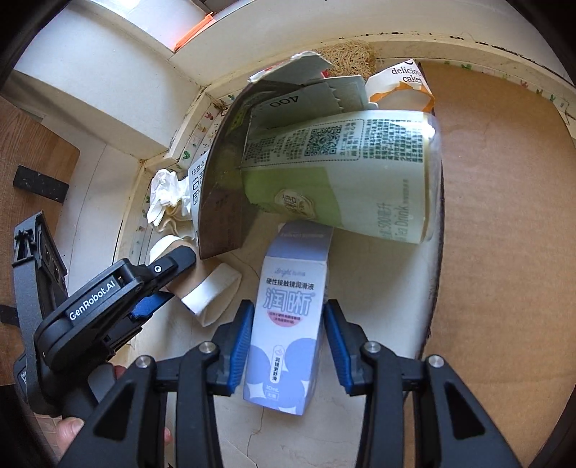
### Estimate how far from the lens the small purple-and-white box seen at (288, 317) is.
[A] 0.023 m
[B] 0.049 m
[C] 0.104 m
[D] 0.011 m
[C] 0.104 m

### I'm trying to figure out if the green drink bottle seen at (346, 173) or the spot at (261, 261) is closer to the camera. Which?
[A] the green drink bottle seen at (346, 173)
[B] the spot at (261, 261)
[A] the green drink bottle seen at (346, 173)

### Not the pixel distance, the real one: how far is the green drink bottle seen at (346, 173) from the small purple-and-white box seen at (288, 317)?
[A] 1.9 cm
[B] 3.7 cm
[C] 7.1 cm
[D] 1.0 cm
[C] 7.1 cm

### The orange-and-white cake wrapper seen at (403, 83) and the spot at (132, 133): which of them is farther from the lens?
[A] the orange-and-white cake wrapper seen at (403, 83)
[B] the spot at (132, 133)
[B] the spot at (132, 133)

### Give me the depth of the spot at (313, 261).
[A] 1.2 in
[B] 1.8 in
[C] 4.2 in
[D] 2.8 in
[C] 4.2 in

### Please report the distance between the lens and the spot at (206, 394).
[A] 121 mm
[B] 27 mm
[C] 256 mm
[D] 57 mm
[D] 57 mm

